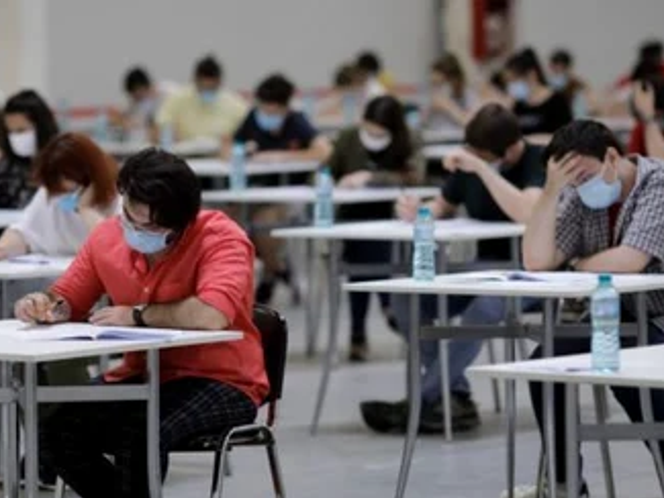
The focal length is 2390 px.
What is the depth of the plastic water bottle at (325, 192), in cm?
1014.1
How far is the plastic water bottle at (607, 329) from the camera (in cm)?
539.1
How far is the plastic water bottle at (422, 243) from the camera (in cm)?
761.3
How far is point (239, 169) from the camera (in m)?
12.30
